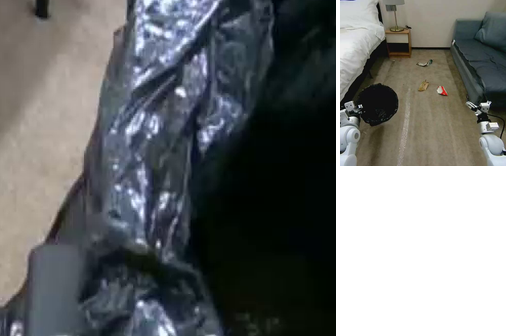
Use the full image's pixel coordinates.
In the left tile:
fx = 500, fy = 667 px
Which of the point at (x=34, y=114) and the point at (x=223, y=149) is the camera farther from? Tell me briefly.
The point at (x=34, y=114), I'd say.
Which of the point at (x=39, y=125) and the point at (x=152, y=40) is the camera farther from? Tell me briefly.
The point at (x=39, y=125), I'd say.
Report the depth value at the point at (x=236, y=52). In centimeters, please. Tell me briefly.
15.0cm, roughly.
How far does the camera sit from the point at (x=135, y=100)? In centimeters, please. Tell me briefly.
13.2cm, roughly.
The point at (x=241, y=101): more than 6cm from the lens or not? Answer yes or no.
yes
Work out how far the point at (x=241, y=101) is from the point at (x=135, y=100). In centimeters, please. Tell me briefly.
They're about 3.1cm apart.
